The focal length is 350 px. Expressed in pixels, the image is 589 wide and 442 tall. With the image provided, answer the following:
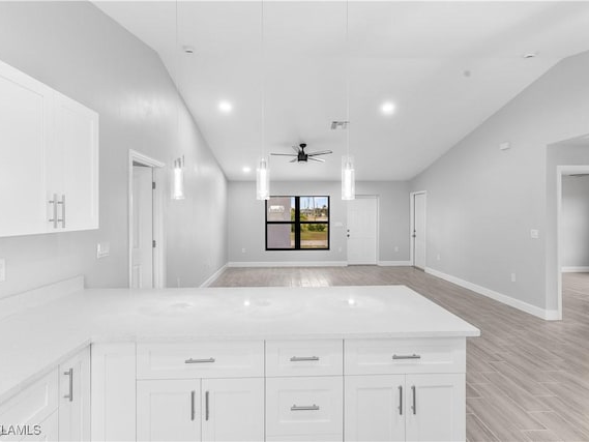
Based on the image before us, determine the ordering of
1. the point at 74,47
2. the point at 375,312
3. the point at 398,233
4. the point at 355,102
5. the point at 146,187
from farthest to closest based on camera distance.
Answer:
the point at 398,233, the point at 355,102, the point at 146,187, the point at 74,47, the point at 375,312

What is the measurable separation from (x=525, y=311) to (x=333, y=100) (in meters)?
4.07

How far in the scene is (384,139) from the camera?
665 centimetres

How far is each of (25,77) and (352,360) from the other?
6.45ft

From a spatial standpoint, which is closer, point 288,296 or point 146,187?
point 288,296

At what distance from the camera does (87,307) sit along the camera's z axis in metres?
2.05

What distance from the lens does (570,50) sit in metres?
3.90

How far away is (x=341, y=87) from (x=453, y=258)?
4.14 metres

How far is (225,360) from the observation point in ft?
5.37

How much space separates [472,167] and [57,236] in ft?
20.4

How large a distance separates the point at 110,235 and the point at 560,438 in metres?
3.54

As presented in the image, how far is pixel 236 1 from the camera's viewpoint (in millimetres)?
3011

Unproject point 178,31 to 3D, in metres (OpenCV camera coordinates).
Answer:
(-1.15, -1.89, 3.50)

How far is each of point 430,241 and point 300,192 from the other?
3487 millimetres

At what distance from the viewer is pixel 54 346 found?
148 cm

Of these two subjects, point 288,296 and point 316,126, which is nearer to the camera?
point 288,296

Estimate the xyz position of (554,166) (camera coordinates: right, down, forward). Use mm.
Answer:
(3396, -715, 4497)

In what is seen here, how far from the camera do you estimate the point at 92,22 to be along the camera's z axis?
2703 millimetres

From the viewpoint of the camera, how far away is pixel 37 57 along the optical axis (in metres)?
2.12

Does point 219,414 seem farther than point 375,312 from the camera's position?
No

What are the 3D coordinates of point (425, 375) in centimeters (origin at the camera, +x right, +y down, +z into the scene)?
(63, 74, 167)

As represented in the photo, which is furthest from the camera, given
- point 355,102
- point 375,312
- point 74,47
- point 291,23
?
point 355,102

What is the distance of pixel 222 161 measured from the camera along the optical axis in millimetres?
7712
